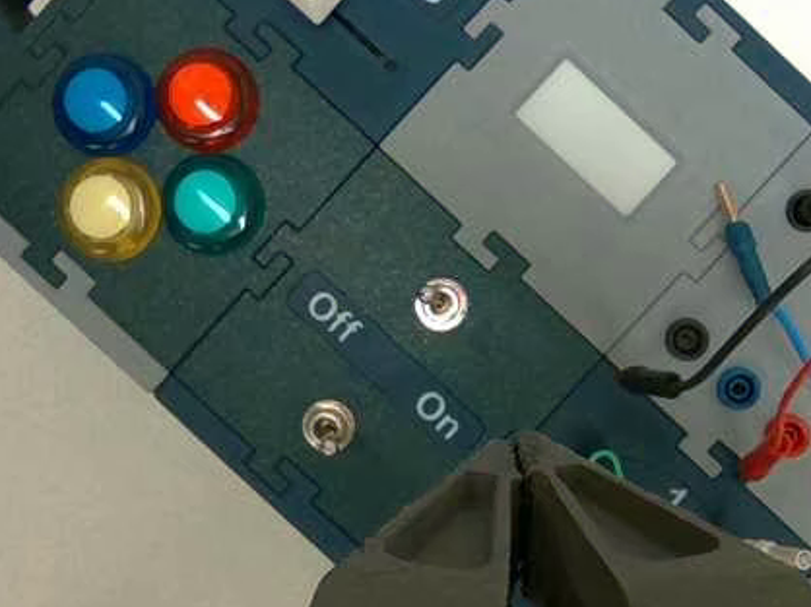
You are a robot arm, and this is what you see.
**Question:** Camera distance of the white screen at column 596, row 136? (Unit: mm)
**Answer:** 262 mm

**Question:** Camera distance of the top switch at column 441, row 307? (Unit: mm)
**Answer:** 263 mm

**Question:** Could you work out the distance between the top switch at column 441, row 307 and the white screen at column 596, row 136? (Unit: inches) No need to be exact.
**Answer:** 3 in

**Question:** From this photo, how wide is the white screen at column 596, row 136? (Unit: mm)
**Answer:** 25 mm

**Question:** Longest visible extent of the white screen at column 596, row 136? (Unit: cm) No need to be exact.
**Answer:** 5 cm

